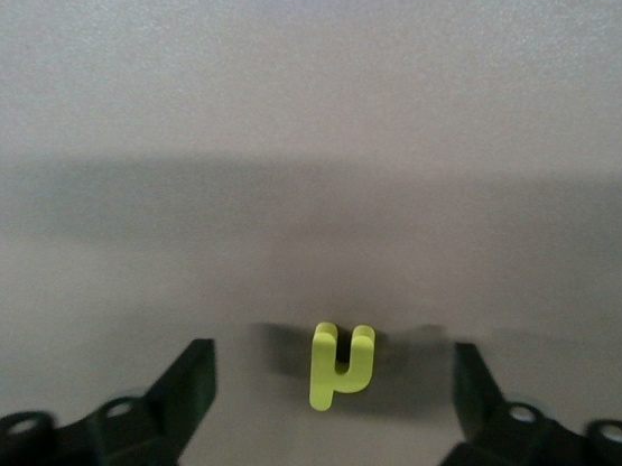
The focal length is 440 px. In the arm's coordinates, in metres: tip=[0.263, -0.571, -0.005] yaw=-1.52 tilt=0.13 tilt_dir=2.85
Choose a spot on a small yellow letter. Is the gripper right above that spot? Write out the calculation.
Small yellow letter: pixel (332, 375)
Going straight down, the gripper lands at: (334, 366)
Offset right in the picture ≈ 0.000 m
Offset up in the picture ≈ -0.002 m
Picture right, in the arm's axes = (cos(yaw), sin(yaw)) = (cos(-1.52), sin(-1.52)) = (0.051, -0.999)
Picture up, in the arm's axes = (-sin(yaw), cos(yaw)) = (0.999, 0.051)
Move = offset right * picture right + offset up * picture up = 0.000 * (0.051, -0.999) + (-0.002) * (0.999, 0.051) = (-0.002, 0.000) m
Target = tip + move = (0.263, -0.571) + (-0.002, 0.000) = (0.261, -0.571) m
Distance to move = sqrt((-0.002)^2 + 0.000^2) = 0.002 m
Lined up (within 0.02 m)? 0.002 < 0.02, so yes
